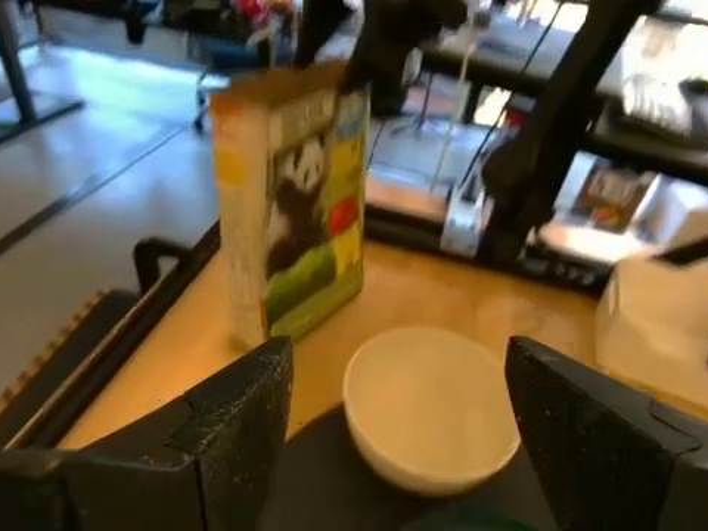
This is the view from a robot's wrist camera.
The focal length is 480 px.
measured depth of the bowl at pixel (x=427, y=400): 421 millimetres
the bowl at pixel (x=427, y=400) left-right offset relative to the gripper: right by 53 millimetres
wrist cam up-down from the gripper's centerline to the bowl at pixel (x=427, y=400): down by 196 millimetres
